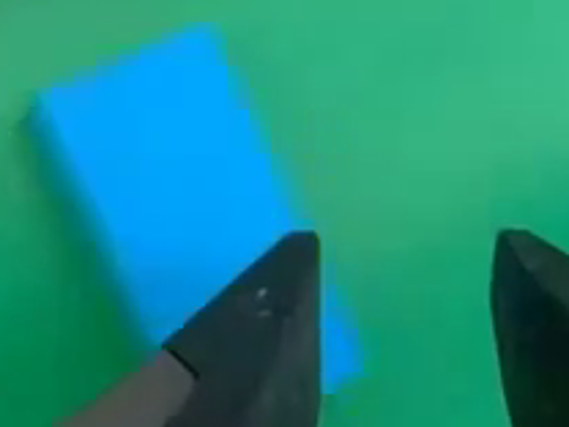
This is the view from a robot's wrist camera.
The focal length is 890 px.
### Determine whether the blue block seen at (170, 184) is positioned at a distance of less than 0.065 metres from the camera. Return a boolean.
false

### Quick sanity check: pixel (165, 258) more than 0.058 metres out from the camera? Return a boolean.
true

